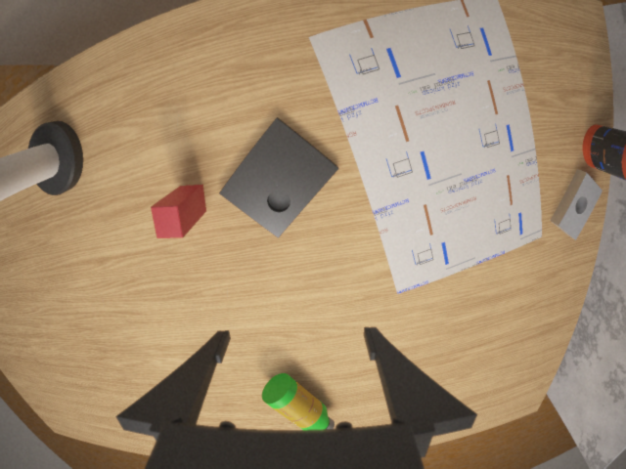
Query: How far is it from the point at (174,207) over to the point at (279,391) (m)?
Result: 0.28
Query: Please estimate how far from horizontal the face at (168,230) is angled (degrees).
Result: 0
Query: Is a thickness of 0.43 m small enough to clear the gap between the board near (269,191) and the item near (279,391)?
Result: no
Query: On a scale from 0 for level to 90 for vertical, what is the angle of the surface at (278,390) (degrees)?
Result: 90
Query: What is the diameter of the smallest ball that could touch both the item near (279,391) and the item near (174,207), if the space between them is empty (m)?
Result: 0.25
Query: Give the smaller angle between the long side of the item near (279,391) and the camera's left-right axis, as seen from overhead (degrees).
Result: 55
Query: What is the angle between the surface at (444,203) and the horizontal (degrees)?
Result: 0
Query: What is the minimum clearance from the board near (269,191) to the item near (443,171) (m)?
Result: 0.02
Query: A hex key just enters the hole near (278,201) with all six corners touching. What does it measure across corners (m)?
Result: 0.02
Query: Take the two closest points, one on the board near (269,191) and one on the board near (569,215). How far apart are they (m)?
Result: 0.28
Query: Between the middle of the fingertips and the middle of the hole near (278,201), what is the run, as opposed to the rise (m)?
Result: 0.03
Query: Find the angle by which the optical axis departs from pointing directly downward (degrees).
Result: 24
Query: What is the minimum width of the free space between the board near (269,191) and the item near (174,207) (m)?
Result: 0.02
